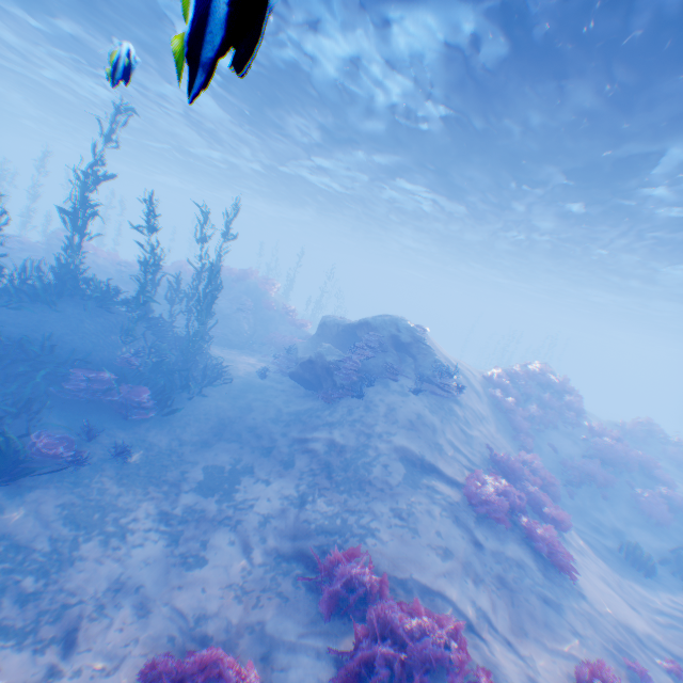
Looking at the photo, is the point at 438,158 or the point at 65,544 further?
the point at 438,158

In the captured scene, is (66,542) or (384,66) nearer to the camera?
(66,542)

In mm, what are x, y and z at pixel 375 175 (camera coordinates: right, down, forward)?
(2135, -10539, 21688)

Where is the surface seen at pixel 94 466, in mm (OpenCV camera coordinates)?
(-6127, 3110, 8469)

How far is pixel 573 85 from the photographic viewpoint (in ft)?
32.4

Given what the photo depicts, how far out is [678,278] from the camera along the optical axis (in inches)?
906

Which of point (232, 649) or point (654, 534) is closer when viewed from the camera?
point (232, 649)

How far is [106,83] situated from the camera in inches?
808

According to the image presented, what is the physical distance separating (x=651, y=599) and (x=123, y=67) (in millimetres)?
17353

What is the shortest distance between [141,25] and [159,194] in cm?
6471

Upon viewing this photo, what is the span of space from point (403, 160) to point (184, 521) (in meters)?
18.6

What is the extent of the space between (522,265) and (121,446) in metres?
34.9

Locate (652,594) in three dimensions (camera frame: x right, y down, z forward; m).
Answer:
(9.75, 7.94, 10.70)

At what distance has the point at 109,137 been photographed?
11250mm

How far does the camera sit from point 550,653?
654 centimetres

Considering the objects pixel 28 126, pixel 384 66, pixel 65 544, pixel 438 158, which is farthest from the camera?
pixel 28 126

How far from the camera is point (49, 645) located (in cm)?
551

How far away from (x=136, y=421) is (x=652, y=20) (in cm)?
1625

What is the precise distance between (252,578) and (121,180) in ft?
263

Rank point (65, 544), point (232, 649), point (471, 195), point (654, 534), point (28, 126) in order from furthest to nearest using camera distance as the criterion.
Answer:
1. point (28, 126)
2. point (471, 195)
3. point (654, 534)
4. point (65, 544)
5. point (232, 649)

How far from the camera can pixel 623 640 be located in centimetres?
758

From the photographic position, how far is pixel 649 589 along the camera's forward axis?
1095 cm

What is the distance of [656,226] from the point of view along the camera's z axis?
660 inches
